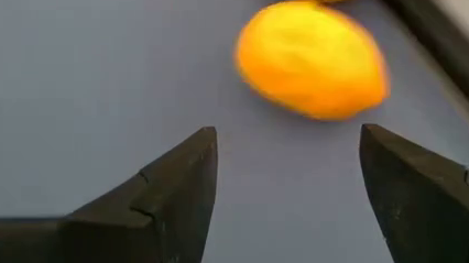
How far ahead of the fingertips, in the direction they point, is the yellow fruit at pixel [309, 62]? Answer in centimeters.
The yellow fruit at pixel [309, 62] is 6.1 cm ahead.

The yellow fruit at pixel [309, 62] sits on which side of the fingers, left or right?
Hmm, right.

